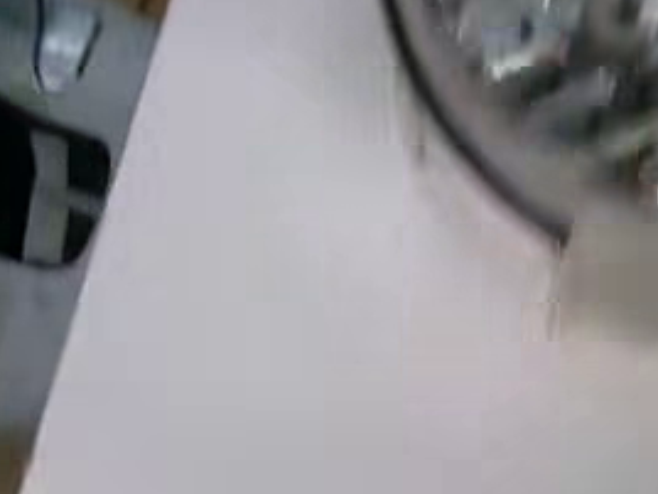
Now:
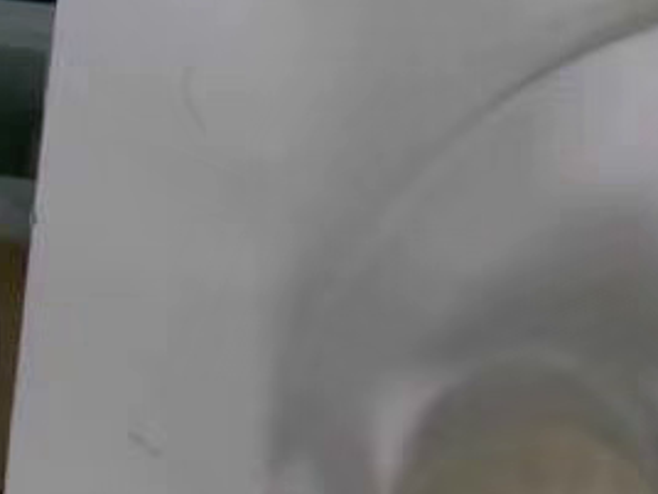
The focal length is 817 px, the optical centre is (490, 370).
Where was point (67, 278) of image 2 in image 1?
out of view
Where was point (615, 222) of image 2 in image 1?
out of view
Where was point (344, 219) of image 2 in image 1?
out of view
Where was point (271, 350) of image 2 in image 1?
out of view
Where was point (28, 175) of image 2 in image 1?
out of view
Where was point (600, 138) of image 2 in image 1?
out of view
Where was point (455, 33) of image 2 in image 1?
out of view
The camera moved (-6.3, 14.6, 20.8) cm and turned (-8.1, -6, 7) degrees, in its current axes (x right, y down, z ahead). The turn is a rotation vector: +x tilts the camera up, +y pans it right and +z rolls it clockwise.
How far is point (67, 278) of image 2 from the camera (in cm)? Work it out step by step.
Same point in image 1: out of view, so can't triangulate
Depth by eye ~ 25.8 cm
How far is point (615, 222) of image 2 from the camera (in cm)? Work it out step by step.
Same point in image 1: out of view, so can't triangulate
Depth by eye ~ 23.9 cm
